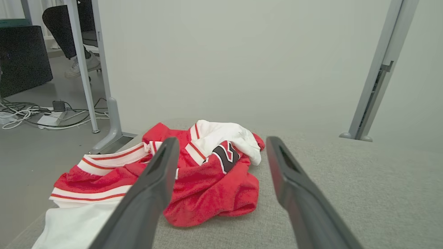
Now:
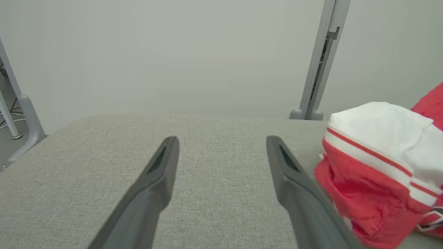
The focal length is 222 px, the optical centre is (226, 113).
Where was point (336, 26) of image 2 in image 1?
[390, 60]
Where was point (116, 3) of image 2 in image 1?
[198, 31]
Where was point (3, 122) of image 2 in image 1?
[85, 118]
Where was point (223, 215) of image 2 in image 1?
hidden
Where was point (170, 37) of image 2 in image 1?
[237, 60]
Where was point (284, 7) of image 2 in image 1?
[341, 40]
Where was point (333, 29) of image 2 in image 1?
[387, 63]
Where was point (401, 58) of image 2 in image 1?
out of view
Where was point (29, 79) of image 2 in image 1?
[119, 85]
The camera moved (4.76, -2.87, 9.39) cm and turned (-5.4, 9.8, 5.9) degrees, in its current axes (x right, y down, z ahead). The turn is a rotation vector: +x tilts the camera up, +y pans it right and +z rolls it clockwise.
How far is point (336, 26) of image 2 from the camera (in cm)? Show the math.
Match in image 1: (390, 60)
Lens distortion: small
Corrected for the turn = (390, 60) rotated by (5.4, -9.8, -5.9) degrees = (335, 30)
Parallax in y = 30 - 26 = 4 px, too small to triangulate
Depth ~ 60.1 cm
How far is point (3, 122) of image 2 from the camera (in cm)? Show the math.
Match in image 1: (85, 118)
Lens distortion: too large to triangulate
Depth ~ 97.7 cm
